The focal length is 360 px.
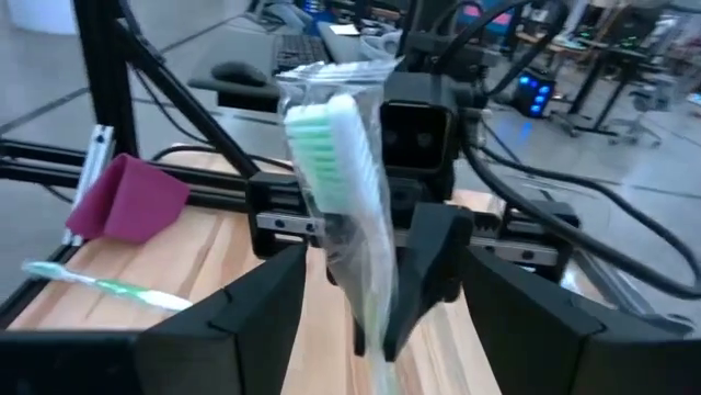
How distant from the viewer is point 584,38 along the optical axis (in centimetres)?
434.5

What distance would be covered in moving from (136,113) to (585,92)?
5.345m

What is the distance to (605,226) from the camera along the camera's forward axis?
2658mm

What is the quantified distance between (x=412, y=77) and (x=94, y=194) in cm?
39.8

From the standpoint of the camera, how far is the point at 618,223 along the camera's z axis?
8.954 ft

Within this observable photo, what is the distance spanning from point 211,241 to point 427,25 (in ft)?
1.198

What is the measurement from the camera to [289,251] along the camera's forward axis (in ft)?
0.324

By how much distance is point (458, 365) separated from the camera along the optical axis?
38.9 centimetres

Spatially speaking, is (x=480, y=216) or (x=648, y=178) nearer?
(x=480, y=216)

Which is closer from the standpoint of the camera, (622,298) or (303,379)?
(303,379)

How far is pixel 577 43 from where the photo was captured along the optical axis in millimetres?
4412

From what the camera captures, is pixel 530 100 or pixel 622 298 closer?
pixel 622 298

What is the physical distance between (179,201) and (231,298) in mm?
467

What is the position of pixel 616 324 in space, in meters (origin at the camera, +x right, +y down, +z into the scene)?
(0.046, 0.022, 0.061)

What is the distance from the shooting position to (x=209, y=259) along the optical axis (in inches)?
17.56

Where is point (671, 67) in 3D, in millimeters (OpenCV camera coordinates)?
(4083, -1667, 4491)

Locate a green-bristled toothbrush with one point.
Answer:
[334, 144]

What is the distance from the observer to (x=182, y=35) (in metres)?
3.450
